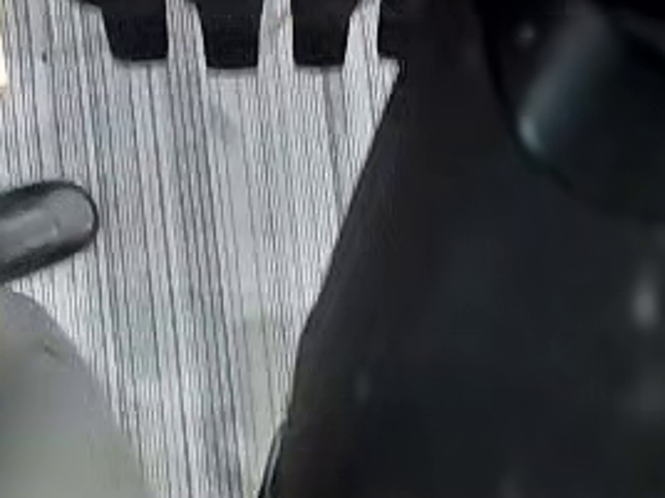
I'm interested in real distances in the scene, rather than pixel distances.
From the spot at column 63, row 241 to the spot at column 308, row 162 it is 20.7 centimetres.
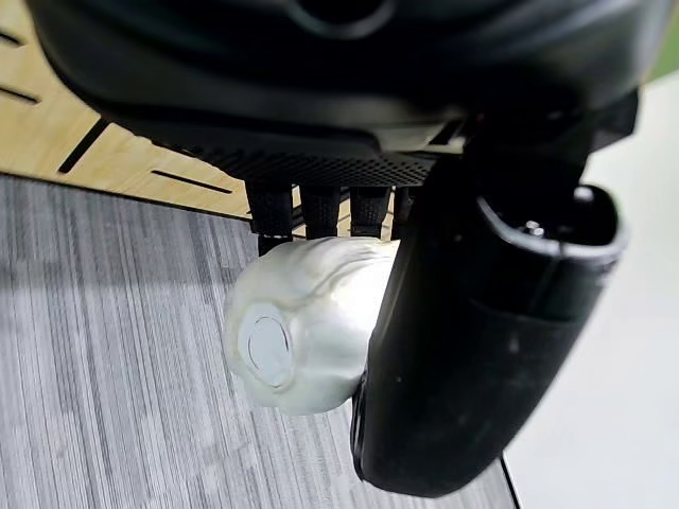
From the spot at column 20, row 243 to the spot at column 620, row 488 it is 229.5 centimetres.
